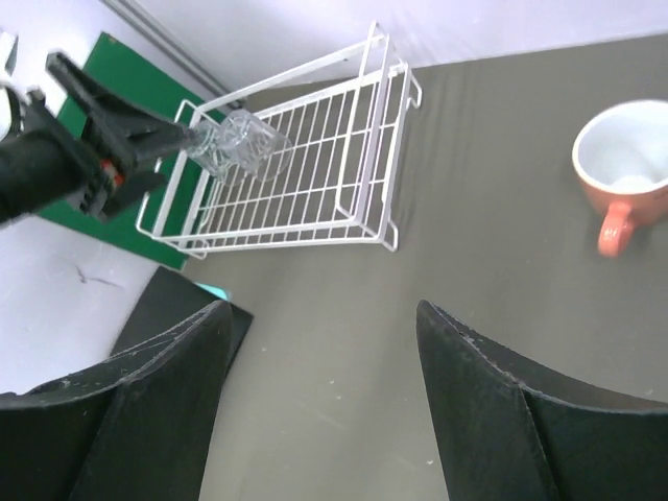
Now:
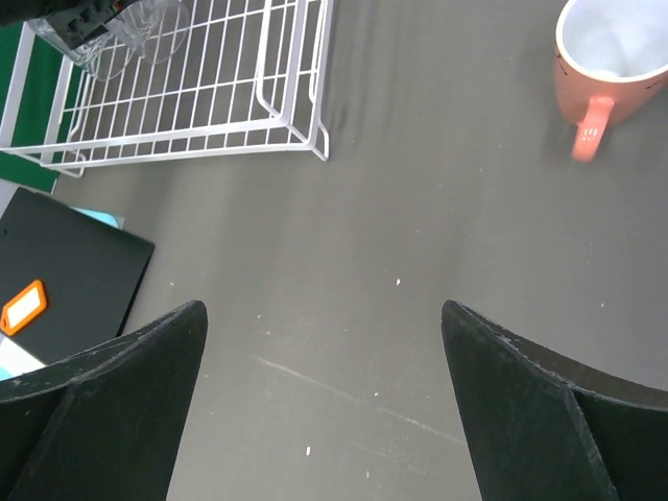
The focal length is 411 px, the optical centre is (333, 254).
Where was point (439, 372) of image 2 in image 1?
hidden
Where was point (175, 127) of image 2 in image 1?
[277, 224]
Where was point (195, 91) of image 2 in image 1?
[294, 195]
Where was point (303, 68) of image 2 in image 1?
[377, 177]
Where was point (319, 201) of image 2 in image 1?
[387, 286]
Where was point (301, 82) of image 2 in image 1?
[375, 189]
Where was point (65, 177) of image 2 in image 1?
[192, 259]
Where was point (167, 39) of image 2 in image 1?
[277, 156]
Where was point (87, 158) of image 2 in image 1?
[210, 245]
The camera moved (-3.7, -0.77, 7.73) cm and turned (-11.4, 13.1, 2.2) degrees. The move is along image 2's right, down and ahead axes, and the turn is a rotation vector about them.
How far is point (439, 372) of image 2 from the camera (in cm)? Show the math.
Match in image 1: hidden, so can't triangulate
Depth ~ 36.2 cm
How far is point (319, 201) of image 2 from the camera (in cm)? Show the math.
Match in image 1: (387, 286)
Lens distortion: small
With the camera's turn undone = (387, 286) rotated by (11.4, -13.1, -2.2) degrees = (292, 203)
Parallax in x = 292 - 319 = -27 px
Pixels from centre = 292 - 333 = -41 px
Depth = (focal length * move right - pixels from centre * move ahead) / parallax = (411 * (-3.7) - (-41) * 7.73) / (-27) = (-1520.7 - (-316.93)) / (-27) = -1203.77 / (-27) = 44.6 cm
